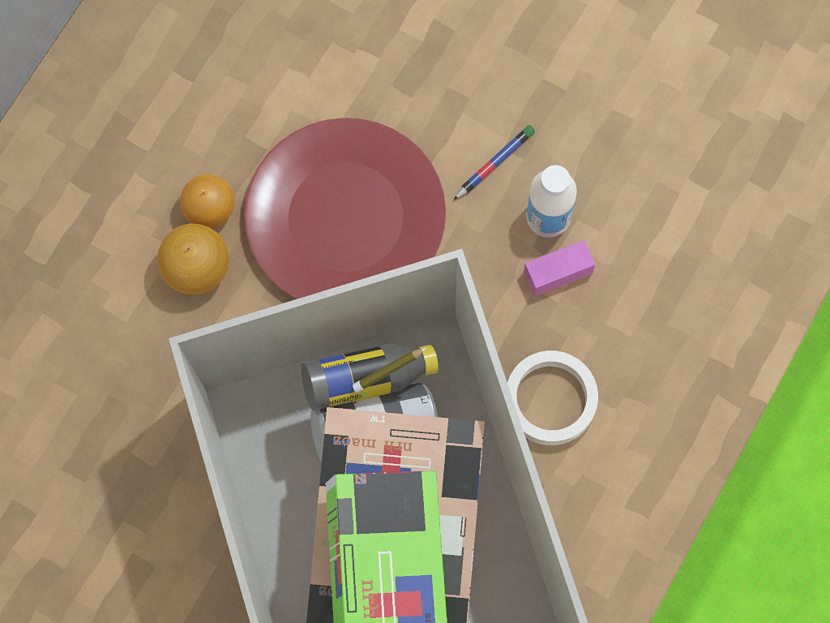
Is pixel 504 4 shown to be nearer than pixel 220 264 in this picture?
No

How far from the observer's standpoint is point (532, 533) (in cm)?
184.6

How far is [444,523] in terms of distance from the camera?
1.757 m

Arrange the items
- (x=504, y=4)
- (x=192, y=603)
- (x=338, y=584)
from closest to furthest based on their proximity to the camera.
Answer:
(x=338, y=584), (x=192, y=603), (x=504, y=4)

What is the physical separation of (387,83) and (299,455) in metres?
0.440

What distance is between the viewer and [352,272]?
77.42 inches

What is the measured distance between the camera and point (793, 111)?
2.013 m

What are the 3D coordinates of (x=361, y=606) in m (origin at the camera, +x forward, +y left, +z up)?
(1.652, 0.050, -0.274)

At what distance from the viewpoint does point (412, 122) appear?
2016 mm

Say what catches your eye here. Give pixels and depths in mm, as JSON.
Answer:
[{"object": "plate", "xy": [342, 206], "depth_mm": 1987}]

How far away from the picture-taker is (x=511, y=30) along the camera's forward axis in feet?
6.704

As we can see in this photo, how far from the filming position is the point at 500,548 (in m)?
1.887

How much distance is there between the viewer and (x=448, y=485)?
1762 millimetres

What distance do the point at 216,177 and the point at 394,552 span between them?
0.512m

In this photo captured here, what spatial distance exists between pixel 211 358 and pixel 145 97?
37.5 centimetres

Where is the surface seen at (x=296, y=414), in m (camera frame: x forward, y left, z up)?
(1.927, 0.129, -0.112)

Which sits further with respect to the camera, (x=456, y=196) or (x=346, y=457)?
(x=456, y=196)

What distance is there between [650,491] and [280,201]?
0.519m
